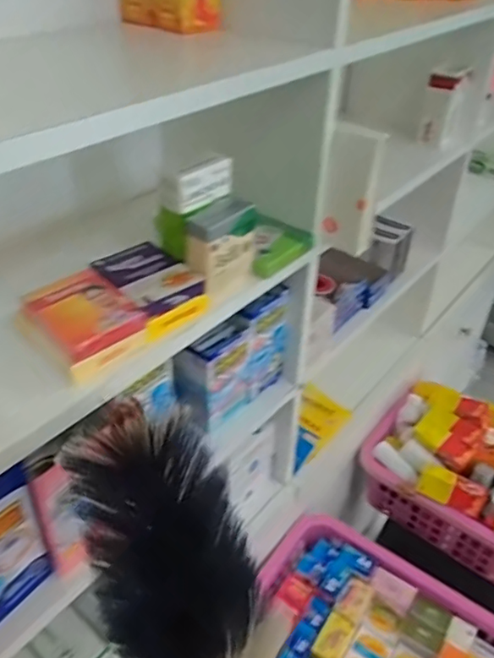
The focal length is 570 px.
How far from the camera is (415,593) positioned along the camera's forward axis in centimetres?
89.2

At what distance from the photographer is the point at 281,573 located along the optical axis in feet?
3.136

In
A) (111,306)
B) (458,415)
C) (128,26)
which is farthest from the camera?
(458,415)

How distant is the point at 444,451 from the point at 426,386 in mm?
173

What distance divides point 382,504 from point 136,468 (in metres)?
0.850

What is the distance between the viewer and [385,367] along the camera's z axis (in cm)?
132.2

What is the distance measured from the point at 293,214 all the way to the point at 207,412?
26.0 cm

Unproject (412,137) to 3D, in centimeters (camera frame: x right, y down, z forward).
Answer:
(30.4, -35.4, 102.5)

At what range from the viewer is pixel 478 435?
1.068m

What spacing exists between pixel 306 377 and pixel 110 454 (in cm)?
44.2

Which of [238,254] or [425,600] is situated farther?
[425,600]

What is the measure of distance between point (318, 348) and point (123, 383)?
1.192 feet

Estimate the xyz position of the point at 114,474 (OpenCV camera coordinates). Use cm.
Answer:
(-9.0, 9.9, 39.2)

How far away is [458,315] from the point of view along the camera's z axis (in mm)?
1755

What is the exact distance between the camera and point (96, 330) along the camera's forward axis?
1.514ft

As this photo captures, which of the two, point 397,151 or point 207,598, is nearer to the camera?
point 207,598

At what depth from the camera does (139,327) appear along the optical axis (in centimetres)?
47.6

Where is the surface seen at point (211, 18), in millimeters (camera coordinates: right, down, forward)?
(-36, -323, 562)

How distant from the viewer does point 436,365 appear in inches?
74.19

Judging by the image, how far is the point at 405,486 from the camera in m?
1.033

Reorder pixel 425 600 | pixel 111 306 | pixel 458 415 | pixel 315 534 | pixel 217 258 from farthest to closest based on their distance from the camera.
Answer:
pixel 458 415 → pixel 315 534 → pixel 425 600 → pixel 217 258 → pixel 111 306

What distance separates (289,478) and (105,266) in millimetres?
533

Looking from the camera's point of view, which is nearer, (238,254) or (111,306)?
(111,306)
